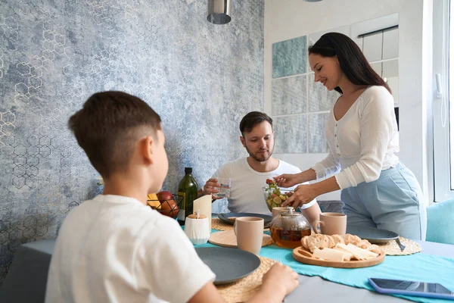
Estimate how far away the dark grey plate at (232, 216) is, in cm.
152.0
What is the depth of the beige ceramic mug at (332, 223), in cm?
108.1
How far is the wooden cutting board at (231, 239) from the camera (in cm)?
114.9
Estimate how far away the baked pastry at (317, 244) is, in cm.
95.0
